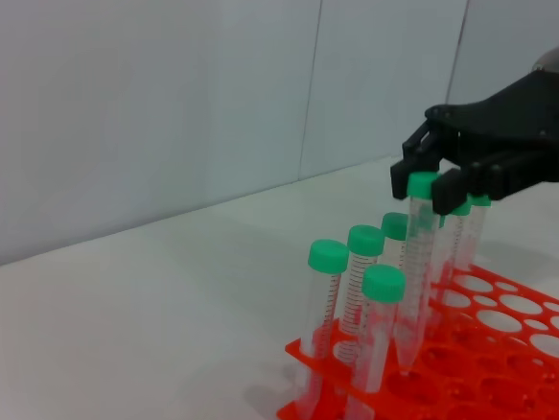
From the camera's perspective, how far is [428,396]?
31.7 centimetres

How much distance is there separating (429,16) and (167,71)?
0.48 meters

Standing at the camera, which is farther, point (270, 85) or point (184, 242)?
point (270, 85)

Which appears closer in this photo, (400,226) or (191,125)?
(400,226)

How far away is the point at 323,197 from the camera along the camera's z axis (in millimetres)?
725

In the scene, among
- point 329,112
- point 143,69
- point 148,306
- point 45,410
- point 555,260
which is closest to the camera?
point 45,410

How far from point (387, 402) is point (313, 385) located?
4.9 cm

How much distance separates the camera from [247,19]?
1.998ft

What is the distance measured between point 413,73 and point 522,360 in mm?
618

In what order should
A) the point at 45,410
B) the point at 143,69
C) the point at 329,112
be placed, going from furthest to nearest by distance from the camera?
the point at 329,112
the point at 143,69
the point at 45,410

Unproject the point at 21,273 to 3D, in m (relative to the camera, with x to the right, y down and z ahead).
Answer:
(-0.208, 0.052, 0.475)

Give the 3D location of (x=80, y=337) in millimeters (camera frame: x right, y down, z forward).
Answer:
(-138, 88, 407)

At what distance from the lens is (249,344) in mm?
421

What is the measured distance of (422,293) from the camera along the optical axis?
32.8 centimetres

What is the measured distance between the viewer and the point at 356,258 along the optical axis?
333mm

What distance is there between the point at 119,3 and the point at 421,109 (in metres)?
0.58

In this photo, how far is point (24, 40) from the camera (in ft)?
1.48

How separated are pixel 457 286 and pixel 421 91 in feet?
1.85

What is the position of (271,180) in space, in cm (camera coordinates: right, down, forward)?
(-1.0, -3.6, 72.5)

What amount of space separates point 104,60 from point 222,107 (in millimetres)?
149

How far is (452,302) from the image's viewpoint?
1.363 ft

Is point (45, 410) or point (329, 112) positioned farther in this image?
point (329, 112)

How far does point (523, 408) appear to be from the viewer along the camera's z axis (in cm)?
31.4
